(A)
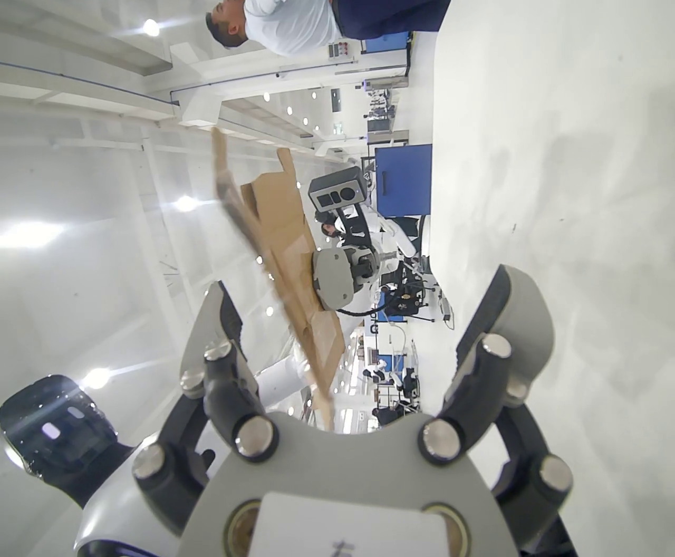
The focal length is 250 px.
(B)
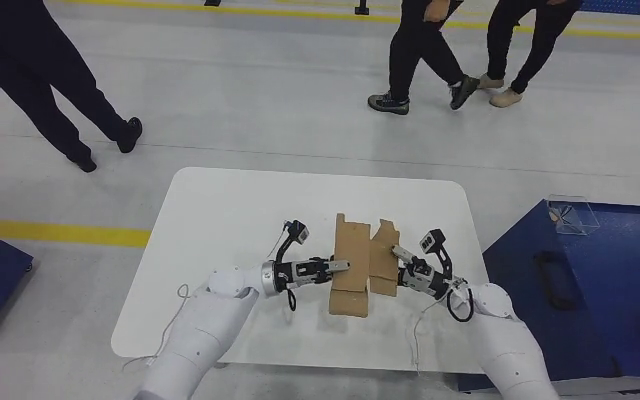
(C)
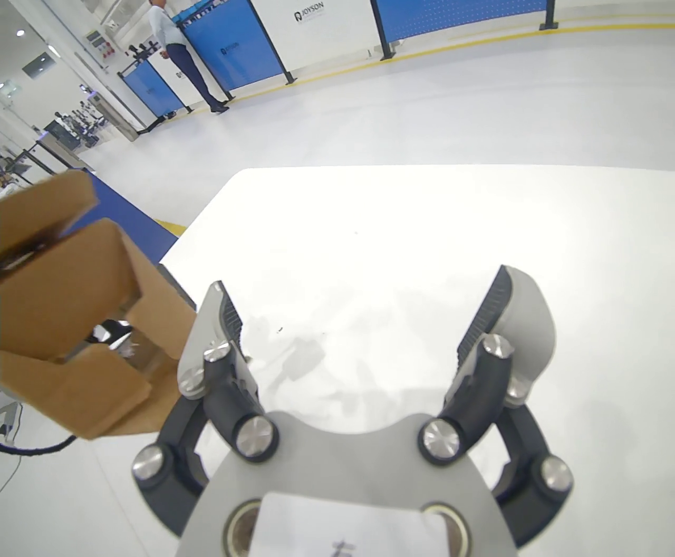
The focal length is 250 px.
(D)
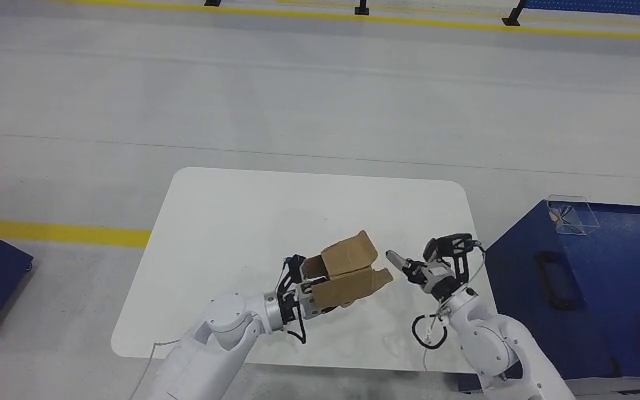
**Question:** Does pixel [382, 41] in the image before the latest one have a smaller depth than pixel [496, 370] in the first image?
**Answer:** No

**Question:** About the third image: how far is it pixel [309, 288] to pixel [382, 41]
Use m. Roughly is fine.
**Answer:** 3.33 m

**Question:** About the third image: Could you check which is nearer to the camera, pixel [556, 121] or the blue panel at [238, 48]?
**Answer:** Pixel [556, 121]

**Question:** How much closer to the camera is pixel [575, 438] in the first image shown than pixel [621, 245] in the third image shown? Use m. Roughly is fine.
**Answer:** 0.10 m

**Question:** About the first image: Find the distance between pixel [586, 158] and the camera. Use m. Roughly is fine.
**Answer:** 0.18 m

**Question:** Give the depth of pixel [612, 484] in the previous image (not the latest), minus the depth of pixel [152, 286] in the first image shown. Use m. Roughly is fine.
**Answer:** -4.00 m

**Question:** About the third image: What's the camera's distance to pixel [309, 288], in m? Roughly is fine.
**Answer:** 0.42 m

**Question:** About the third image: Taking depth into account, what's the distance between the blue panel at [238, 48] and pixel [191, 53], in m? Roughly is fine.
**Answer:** 0.83 m

